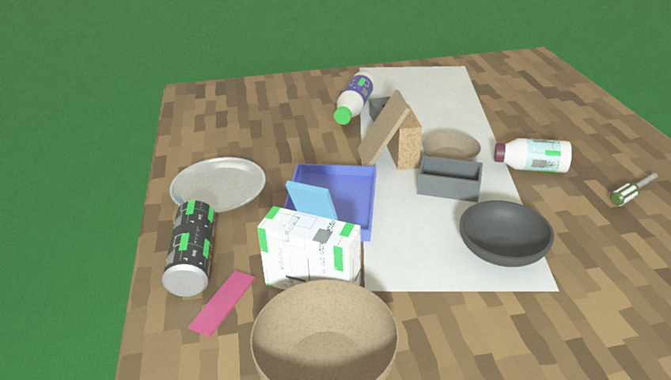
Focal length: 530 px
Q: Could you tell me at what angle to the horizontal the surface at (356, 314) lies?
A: 47°
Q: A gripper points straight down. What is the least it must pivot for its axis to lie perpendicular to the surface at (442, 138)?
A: 54°
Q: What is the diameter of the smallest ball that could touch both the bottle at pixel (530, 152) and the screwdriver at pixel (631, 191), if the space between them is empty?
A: 0.072 m
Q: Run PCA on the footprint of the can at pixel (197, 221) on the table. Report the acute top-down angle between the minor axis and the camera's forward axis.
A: 84°
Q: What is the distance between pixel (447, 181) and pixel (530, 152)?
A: 0.148 m
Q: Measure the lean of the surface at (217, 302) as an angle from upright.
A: 90°
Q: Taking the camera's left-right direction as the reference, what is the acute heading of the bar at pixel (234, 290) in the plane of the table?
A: 66°
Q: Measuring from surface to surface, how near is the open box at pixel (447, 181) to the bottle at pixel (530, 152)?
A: 0.042 m
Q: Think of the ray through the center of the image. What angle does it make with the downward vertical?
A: 54°
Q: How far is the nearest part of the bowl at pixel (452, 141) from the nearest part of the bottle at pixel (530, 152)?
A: 0.022 m
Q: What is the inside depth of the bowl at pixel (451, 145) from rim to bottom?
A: 0.021 m
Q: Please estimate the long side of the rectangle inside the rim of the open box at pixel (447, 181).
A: 0.084 m
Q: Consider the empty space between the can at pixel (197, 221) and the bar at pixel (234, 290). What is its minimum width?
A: 0.014 m
